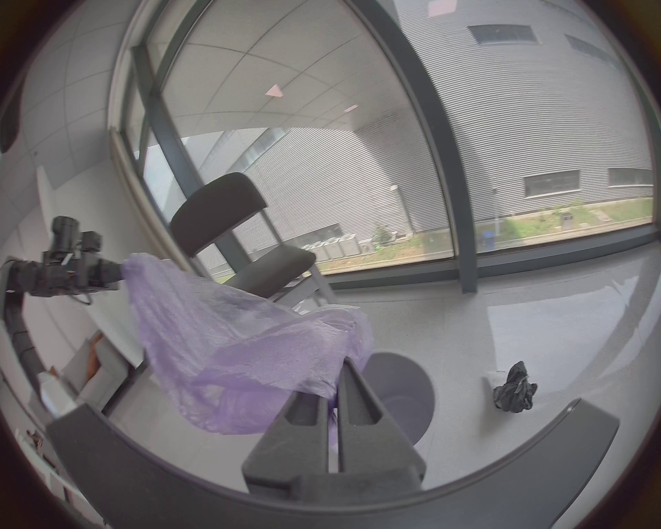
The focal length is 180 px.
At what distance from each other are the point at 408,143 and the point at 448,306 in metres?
0.613

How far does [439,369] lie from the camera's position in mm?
434

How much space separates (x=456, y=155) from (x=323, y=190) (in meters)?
0.558

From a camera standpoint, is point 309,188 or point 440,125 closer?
point 440,125

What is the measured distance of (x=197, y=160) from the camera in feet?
3.259

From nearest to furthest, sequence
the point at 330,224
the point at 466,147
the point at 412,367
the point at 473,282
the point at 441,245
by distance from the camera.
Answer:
the point at 412,367, the point at 466,147, the point at 473,282, the point at 441,245, the point at 330,224

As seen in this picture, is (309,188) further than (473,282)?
Yes

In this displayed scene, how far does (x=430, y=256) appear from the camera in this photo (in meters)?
0.736

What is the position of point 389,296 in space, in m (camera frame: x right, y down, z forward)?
(0.273, 0.141, 0.801)

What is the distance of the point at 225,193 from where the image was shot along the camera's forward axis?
0.603 metres

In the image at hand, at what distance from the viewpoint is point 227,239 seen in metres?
1.252

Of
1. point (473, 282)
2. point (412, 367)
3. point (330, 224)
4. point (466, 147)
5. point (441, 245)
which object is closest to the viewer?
point (412, 367)

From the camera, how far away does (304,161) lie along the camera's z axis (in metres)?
0.730

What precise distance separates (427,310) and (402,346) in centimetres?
17.9

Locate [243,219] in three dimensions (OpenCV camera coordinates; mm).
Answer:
(-346, -185, 658)

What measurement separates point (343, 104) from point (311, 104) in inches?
5.35

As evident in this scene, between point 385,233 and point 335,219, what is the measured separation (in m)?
0.246

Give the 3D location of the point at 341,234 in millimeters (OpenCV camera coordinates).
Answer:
(56, -156, 884)

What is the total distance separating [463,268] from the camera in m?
0.544

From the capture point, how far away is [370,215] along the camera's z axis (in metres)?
0.757

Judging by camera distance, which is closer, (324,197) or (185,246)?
(185,246)

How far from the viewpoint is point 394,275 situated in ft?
2.658

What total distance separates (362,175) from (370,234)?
0.269 m
